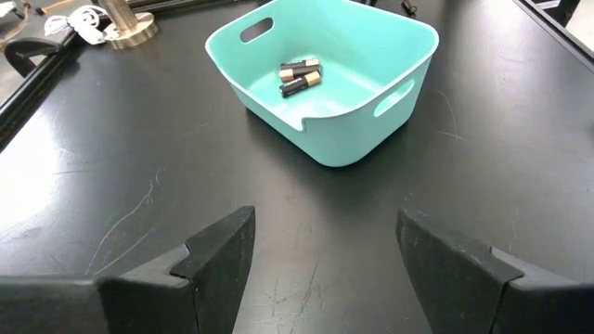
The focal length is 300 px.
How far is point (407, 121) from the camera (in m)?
0.34
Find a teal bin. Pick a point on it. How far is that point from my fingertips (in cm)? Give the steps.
Where the fingertips would meet: pixel (327, 223), depth ≈ 11.0 cm
Teal bin: pixel (325, 78), depth ≈ 40.9 cm
Ahead = object depth − fingertip depth = 40.9 − 11.0 = 29.9 cm
Right of the fingertips ≈ 2.5 cm
Down from the fingertips ≈ -14.4 cm
Straight-line distance = √(ahead² + right² + down²) = √(29.9² + 2.5² + (-14.4)²) = 33.3 cm
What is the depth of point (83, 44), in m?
0.63
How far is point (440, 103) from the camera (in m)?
0.35
